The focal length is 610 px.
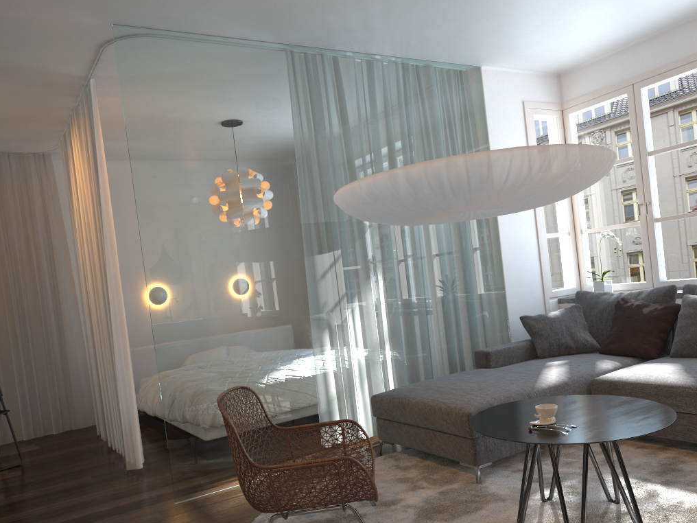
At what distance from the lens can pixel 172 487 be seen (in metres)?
3.79

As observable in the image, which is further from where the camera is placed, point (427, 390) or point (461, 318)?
point (461, 318)

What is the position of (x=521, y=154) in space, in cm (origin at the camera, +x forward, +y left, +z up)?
(259, -73, 45)

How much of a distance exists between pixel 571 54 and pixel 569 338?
7.61 feet

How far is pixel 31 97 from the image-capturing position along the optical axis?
14.9ft

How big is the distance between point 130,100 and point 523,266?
3.30 metres

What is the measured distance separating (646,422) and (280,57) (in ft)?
10.2

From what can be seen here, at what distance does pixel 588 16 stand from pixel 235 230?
284 centimetres

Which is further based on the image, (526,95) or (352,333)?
(526,95)

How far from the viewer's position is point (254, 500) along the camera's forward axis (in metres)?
2.55

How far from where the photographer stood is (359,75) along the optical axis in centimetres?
444

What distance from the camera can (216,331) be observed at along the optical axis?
370 cm

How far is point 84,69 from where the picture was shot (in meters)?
4.16

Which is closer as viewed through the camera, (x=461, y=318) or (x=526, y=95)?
(x=461, y=318)

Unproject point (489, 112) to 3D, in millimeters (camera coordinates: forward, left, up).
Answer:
(5084, -1158, 1220)

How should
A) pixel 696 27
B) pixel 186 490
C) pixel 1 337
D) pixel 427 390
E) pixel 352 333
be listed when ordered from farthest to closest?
pixel 1 337, pixel 696 27, pixel 352 333, pixel 427 390, pixel 186 490

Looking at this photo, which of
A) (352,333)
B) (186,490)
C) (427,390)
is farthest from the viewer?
(352,333)

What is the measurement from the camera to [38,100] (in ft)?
15.2

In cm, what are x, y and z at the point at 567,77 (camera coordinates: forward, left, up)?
(549, -194, 162)

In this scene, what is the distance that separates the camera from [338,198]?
3.14 m

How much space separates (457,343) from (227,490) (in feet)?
6.79

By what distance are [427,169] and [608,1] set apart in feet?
7.78

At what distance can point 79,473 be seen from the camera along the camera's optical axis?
4410 millimetres
